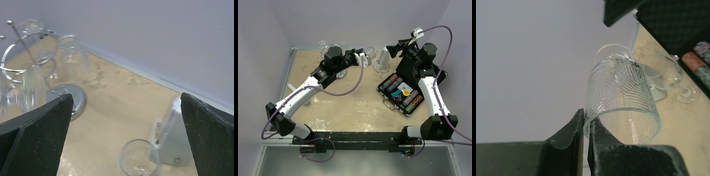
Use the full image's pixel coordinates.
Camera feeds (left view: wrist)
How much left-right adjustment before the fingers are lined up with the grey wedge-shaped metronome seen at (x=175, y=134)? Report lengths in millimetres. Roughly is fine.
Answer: 97 to the right
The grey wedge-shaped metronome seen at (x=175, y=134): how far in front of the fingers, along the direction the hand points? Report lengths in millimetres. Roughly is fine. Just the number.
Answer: 69
